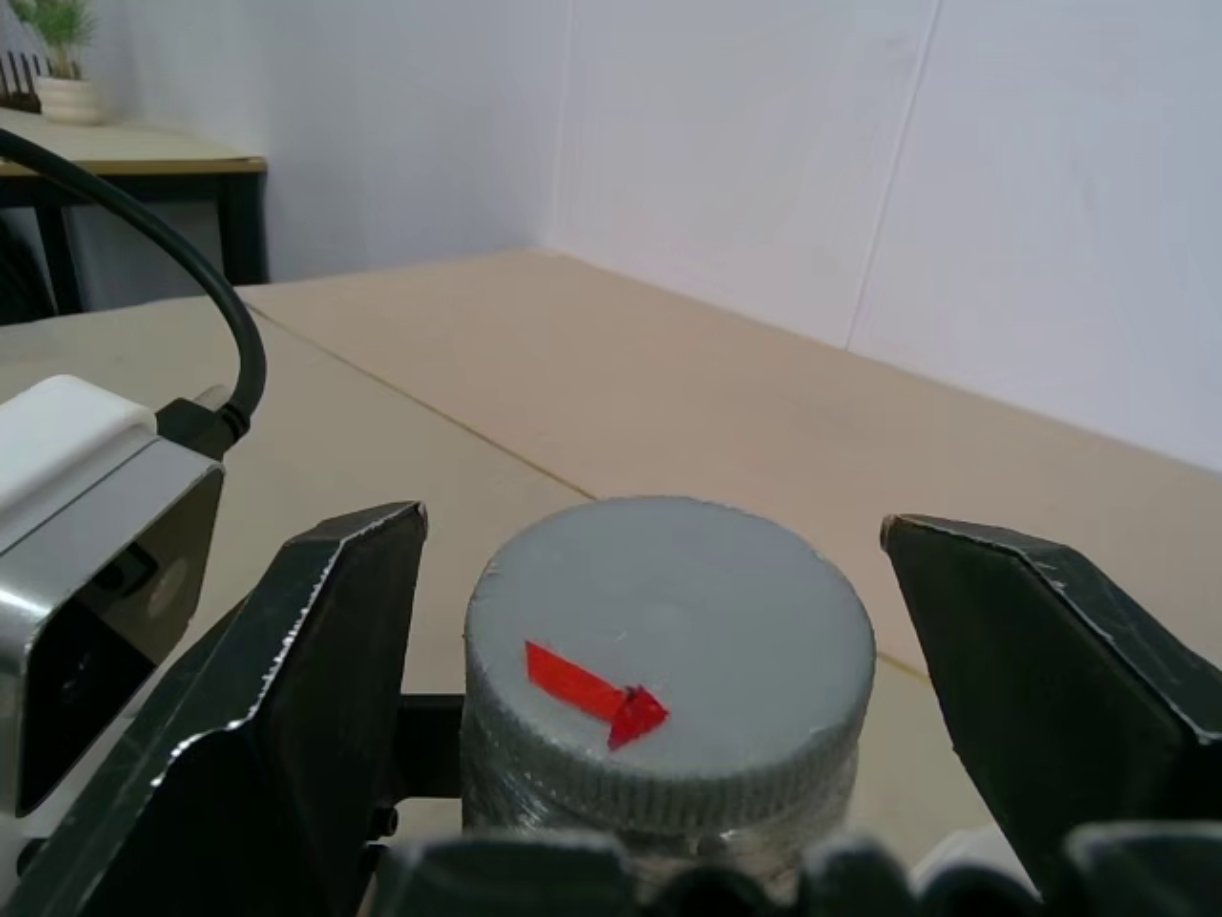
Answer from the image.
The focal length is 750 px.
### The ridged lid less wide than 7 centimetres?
yes

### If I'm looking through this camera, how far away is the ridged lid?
about 7.7 centimetres

